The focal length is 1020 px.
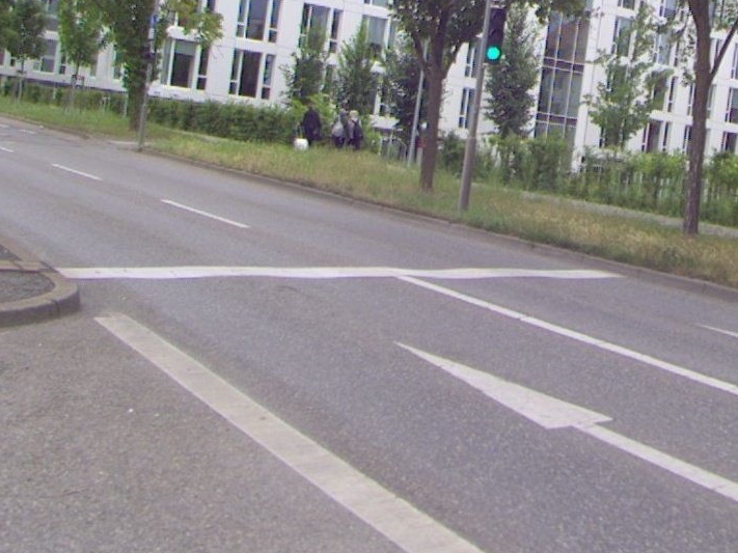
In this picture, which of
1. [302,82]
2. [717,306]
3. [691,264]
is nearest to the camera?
[717,306]

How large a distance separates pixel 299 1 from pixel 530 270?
56.2m

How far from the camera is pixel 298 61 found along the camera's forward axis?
6015 centimetres

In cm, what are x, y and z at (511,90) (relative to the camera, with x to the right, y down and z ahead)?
(542, -682, 3824)

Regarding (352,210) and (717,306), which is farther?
(352,210)

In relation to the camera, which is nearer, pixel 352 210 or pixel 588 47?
pixel 352 210

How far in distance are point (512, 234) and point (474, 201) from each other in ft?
18.3

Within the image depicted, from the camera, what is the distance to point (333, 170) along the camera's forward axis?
2401 cm

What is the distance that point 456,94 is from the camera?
70.5 meters

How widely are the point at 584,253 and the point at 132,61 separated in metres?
27.1

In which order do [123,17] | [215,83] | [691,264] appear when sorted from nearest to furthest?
[691,264] → [123,17] → [215,83]

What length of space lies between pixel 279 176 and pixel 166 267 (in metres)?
12.4

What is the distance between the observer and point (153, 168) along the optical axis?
23.7 meters

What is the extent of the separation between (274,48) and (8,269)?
59.4 metres

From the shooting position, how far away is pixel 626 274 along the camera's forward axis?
11.9 meters

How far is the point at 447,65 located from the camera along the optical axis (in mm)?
20464

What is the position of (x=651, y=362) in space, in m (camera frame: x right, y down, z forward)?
(2.02, 0.60, 7.20)

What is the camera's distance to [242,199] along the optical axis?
17.8 meters

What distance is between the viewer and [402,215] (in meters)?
16.5

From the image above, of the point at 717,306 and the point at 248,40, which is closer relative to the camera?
the point at 717,306

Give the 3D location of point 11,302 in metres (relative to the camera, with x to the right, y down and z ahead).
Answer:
(-2.29, 0.14, 7.11)

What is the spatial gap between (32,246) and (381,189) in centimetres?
1083

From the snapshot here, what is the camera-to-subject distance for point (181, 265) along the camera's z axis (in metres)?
10.1
